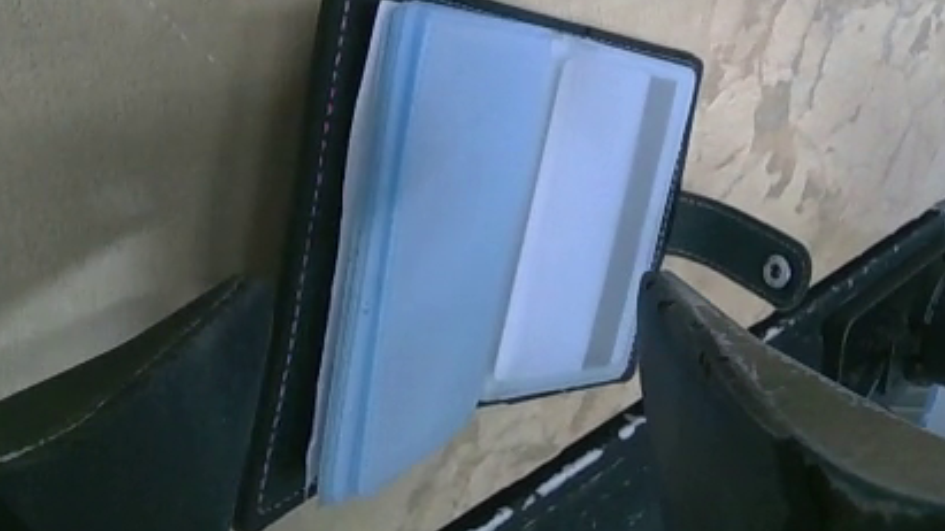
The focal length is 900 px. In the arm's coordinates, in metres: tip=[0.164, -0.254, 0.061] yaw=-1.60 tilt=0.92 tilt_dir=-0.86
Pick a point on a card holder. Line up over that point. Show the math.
Card holder: at (490, 203)
Going straight down, the gripper lands at: (325, 232)
Gap right in the picture ≈ 0.042 m
Gap up in the picture ≈ -0.004 m
Picture right, in the arm's axes = (cos(yaw), sin(yaw)) = (cos(-1.60), sin(-1.60)) = (-0.029, -1.000)
Picture up, in the arm's axes = (-sin(yaw), cos(yaw)) = (1.000, -0.029)
Move = gap right × picture right + gap up × picture up = 0.042 × (-0.029, -1.000) + (-0.004) × (1.000, -0.029) = (-0.005, -0.042) m
Goal = tip + move = (0.164, -0.254) + (-0.005, -0.042) = (0.159, -0.296) m
Distance to move = √((-0.005)² + (-0.042)²) = 0.042 m
Already lined up (within 0.02 m)? 0.042 ≥ 0.02, so no
